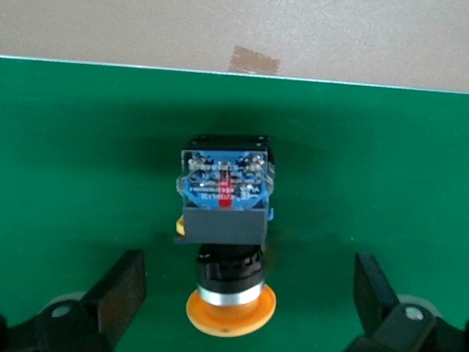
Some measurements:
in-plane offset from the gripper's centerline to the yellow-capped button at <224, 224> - 0.009 m to the left, 0.029 m up.
